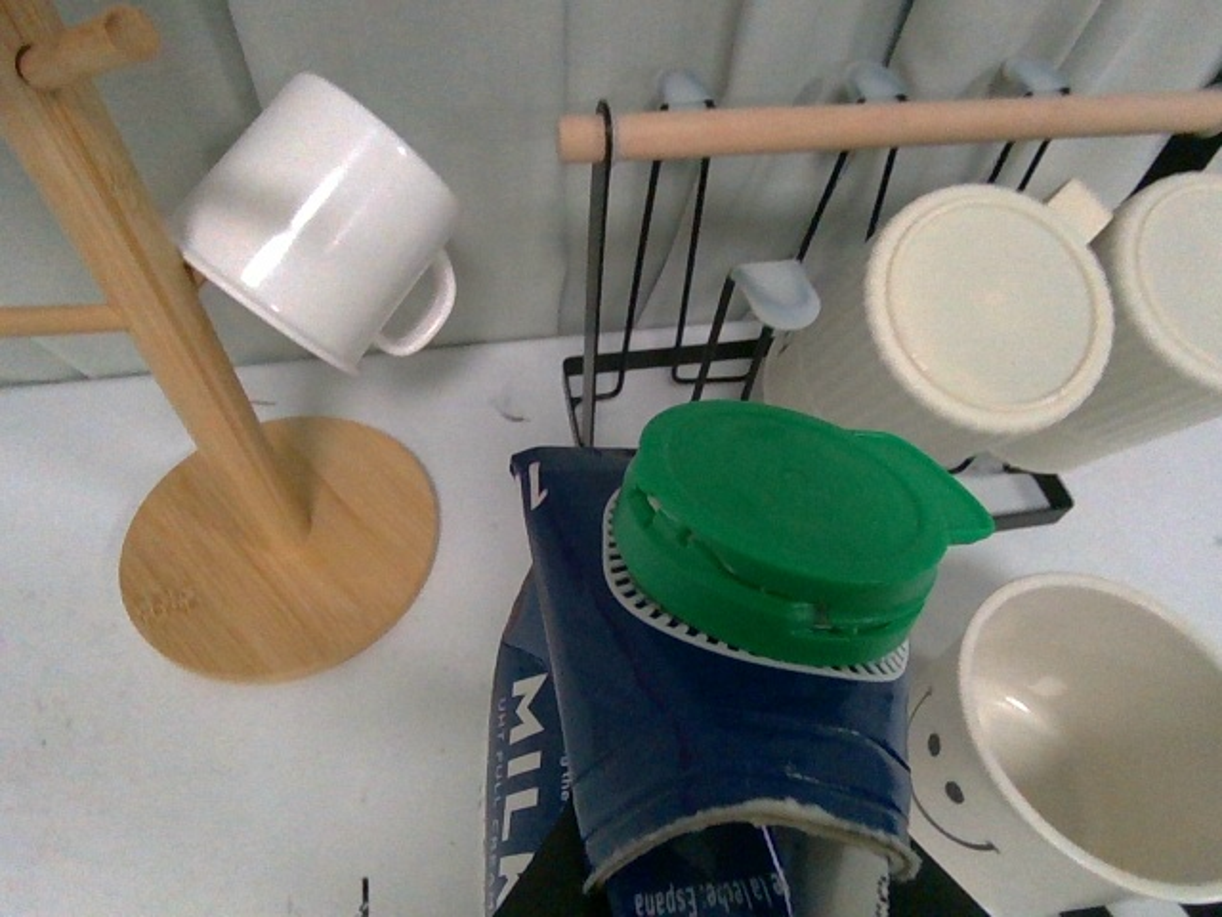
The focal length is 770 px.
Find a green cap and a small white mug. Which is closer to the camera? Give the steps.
Green cap: at (781, 509), depth ≈ 7.1 cm
Small white mug: at (321, 216), depth ≈ 21.8 cm
Comparison: 7.1 < 21.8
Answer: green cap
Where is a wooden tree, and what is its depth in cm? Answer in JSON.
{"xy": [275, 554], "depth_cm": 30.8}
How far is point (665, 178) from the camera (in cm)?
29.0
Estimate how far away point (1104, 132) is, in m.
0.251
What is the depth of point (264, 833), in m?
0.259
